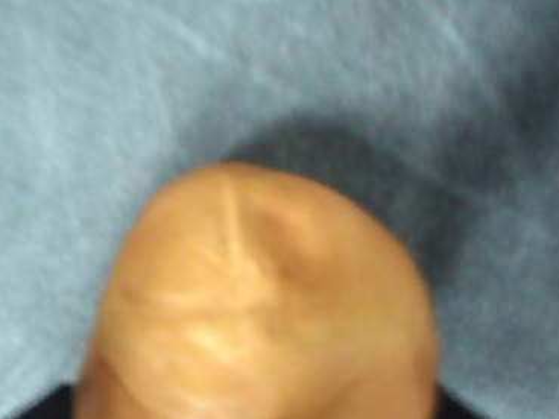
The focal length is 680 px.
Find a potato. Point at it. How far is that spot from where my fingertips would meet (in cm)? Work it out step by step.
Where the fingertips would meet: at (247, 403), depth ≈ 12.3 cm
Potato: at (254, 404), depth ≈ 8.2 cm
Ahead = object depth − fingertip depth = 8.2 − 12.3 = -4.1 cm
Right of the fingertips ≈ 0.1 cm
Down from the fingertips ≈ -1.0 cm
Straight-line distance = √(ahead² + right² + down²) = √((-4.1)² + 0.1² + (-1.0)²) = 4.2 cm
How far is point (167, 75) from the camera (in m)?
0.126
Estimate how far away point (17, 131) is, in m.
0.131
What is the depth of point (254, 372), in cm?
8.2
